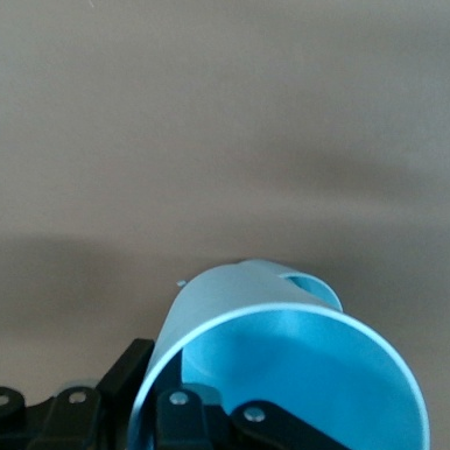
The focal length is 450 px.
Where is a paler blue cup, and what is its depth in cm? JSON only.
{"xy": [260, 330], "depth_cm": 21.0}
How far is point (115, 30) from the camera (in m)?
0.333
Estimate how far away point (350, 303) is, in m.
0.391
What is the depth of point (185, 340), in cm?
12.0
